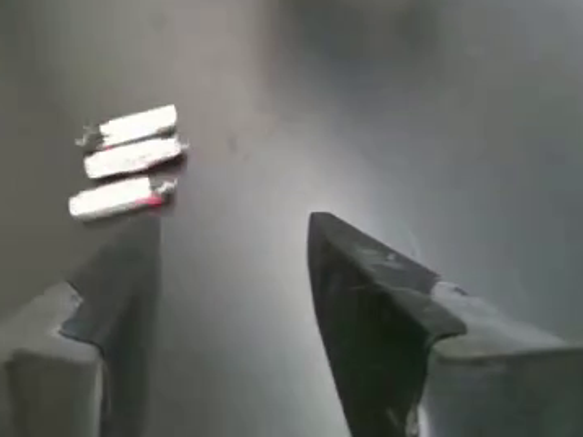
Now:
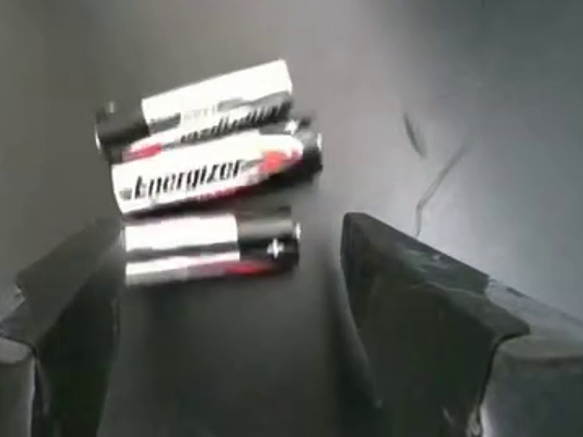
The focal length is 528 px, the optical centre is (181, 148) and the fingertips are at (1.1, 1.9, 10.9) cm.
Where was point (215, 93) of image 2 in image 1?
[140, 120]
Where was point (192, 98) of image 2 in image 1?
[129, 122]
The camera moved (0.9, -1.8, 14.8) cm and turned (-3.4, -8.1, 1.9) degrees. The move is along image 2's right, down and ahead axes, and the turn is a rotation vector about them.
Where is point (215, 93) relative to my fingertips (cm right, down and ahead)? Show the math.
In image 1: (140, 120)
Lens distortion: small
Without the rotation = (140, 120) rotated by (3.4, 8.1, -1.9) degrees = (213, 89)
Parallax in y = 89 - 93 = -4 px, too small to triangulate
Depth by eye ~ 13.0 cm
Right of the camera = (x - centre x) * depth / focal length = (215 - 181) * 13.0 / 528 = 0.8 cm
Down from the camera = (y - centre y) * depth / focal length = (93 - 148) * 13.0 / 528 = -1.4 cm
From the fingertips = (right, down, depth) - fingertips = (0.8, -1.4, 13.0) - (1.1, 1.9, 10.9) = (-0.3, -3.3, 2.1) cm
Between the fingers? no
